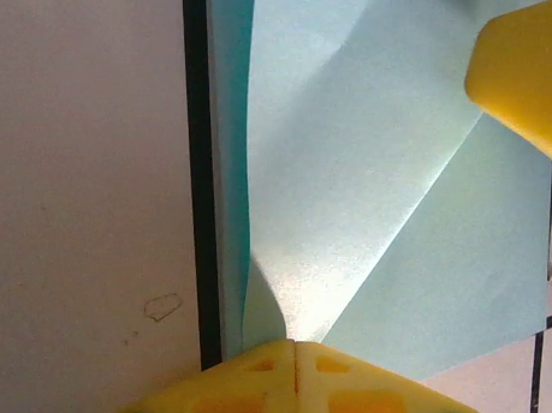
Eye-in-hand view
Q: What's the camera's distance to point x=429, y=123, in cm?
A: ~10 cm
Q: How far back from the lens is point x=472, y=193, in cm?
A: ~11 cm
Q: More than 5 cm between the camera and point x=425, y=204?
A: Yes
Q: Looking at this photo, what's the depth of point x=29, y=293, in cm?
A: ~7 cm
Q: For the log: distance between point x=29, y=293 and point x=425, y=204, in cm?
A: ~8 cm
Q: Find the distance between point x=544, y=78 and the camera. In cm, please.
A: ~8 cm
